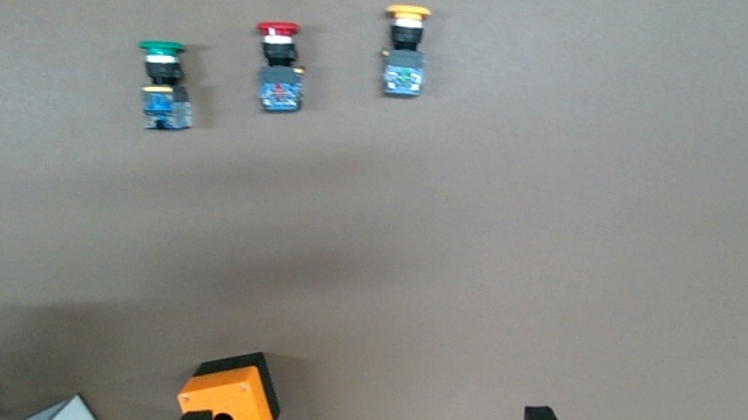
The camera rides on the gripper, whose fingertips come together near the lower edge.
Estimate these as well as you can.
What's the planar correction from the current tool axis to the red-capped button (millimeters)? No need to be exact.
102 left and 199 up
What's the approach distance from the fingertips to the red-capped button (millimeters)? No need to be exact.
324
